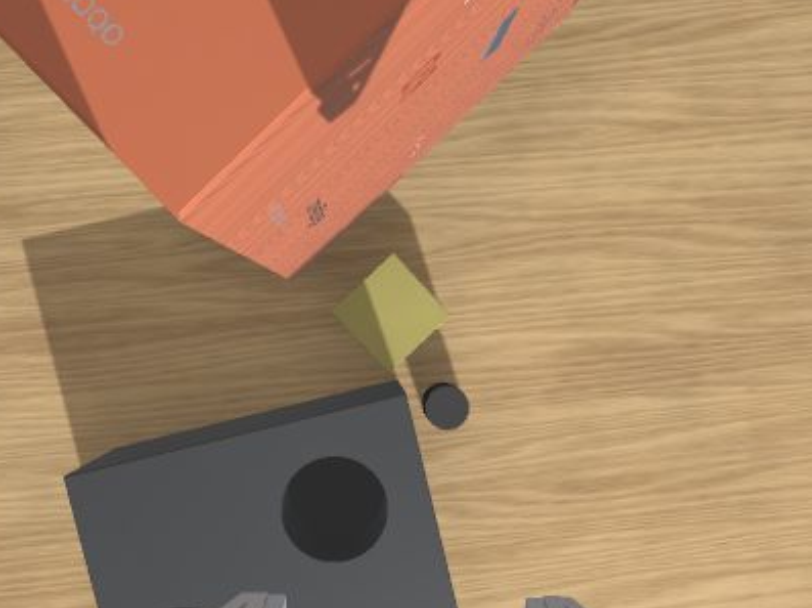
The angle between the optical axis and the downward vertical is 3 degrees.
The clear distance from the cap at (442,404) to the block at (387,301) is 17 millimetres.
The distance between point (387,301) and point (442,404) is 45 millimetres.
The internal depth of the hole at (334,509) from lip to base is 33 millimetres.
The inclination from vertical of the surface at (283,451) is 90 degrees.
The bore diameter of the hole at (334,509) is 34 millimetres.
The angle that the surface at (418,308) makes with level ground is 0 degrees.
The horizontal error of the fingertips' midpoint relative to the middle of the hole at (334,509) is 29 millimetres.
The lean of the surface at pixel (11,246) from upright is 90 degrees.
